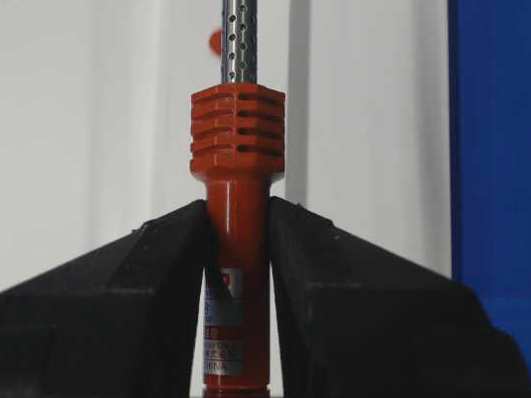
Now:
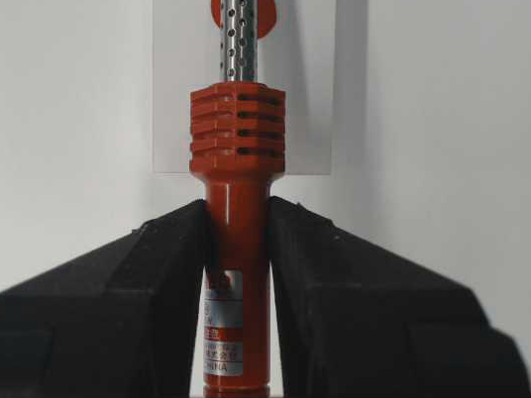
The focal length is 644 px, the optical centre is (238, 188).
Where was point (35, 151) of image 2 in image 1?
hidden
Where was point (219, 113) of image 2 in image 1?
moved
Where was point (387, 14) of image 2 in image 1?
[335, 183]
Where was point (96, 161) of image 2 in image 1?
hidden
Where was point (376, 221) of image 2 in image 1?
hidden
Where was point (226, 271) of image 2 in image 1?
moved
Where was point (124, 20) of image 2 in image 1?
[155, 182]
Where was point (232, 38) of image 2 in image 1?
moved
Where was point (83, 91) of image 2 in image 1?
[123, 229]
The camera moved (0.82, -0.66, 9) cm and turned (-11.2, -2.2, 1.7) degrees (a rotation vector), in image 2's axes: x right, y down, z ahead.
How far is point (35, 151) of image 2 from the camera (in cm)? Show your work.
In image 1: hidden, so can't triangulate
Depth by eye ≈ 21.1 cm
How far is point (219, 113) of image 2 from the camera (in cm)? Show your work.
In image 1: it moved, so can't triangulate
Depth by eye ≈ 15.5 cm
